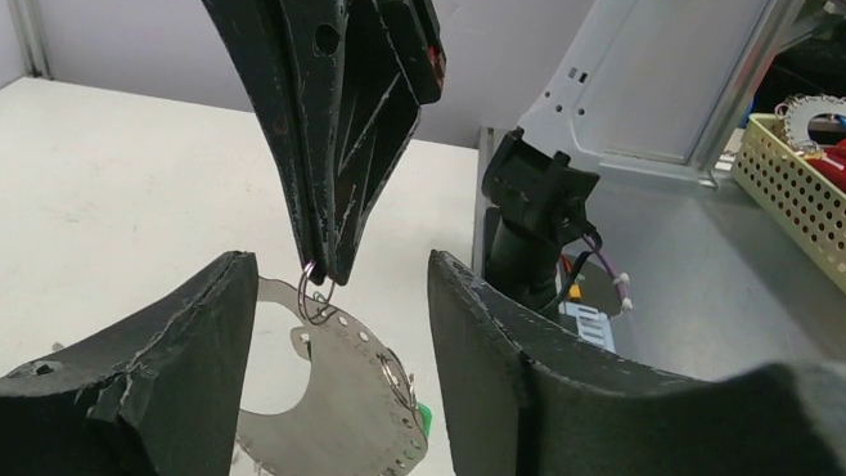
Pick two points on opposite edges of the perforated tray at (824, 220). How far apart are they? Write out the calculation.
Actual span ≈ 7.6 cm
Opposite edges: (796, 241), (843, 193)
Span in pixels = √((843 - 796)² + (241 - 193)²) = 67 px
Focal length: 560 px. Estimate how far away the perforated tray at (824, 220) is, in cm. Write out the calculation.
Depth = focal length × actual span / span in pixels = 560 × 7.6 / 67 = 63.5 cm
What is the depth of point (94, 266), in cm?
52.8
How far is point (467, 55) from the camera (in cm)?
76.2
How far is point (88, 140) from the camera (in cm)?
71.2
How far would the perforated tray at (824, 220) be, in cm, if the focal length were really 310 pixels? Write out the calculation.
Depth = focal length × actual span / span in pixels = 310 × 7.6 / 67 = 35.2 cm
